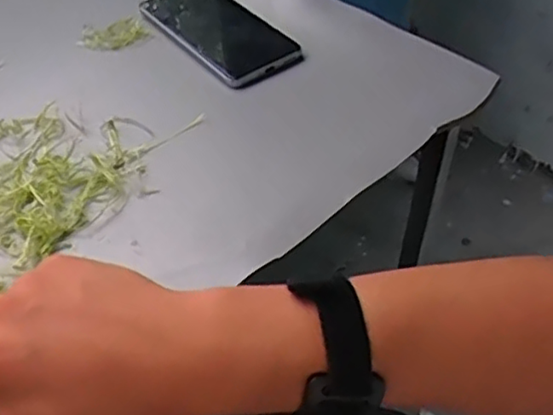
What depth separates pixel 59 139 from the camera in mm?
483

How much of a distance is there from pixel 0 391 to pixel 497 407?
8.88 inches

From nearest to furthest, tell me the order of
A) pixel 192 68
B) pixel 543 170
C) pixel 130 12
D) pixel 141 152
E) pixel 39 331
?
1. pixel 39 331
2. pixel 141 152
3. pixel 192 68
4. pixel 130 12
5. pixel 543 170

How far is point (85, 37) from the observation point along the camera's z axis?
590 mm

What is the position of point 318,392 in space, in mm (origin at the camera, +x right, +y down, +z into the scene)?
(18, 81, 287)

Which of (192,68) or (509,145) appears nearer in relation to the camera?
(192,68)

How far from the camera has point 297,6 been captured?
587mm

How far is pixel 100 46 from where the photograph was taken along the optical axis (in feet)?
1.904

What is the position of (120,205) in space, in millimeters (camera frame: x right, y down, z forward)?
(-105, -1, 433)

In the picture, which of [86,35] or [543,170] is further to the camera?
[543,170]

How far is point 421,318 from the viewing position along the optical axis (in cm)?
30.5

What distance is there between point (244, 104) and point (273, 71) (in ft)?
0.144

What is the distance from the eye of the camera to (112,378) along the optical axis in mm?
272

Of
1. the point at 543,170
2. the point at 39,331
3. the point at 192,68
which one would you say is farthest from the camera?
the point at 543,170

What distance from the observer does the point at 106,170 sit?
449 millimetres

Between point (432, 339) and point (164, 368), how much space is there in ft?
0.408

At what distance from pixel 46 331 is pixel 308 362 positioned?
0.113m

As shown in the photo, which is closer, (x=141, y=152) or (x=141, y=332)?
(x=141, y=332)

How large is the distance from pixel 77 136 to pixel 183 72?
108 millimetres

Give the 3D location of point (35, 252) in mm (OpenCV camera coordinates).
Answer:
(-151, 28, 403)

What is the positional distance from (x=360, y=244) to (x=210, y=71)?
1.132 m

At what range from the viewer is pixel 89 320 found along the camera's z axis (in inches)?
11.00

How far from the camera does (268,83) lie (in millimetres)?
532
